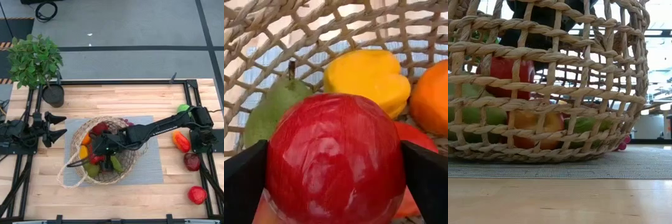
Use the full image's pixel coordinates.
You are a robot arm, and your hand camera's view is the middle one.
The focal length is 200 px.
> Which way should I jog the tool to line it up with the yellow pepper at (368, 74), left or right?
Right.
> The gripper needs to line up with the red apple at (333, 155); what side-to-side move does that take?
4mm to the left.
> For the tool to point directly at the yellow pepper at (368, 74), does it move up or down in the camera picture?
Up.
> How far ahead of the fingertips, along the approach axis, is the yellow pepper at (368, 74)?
79mm.
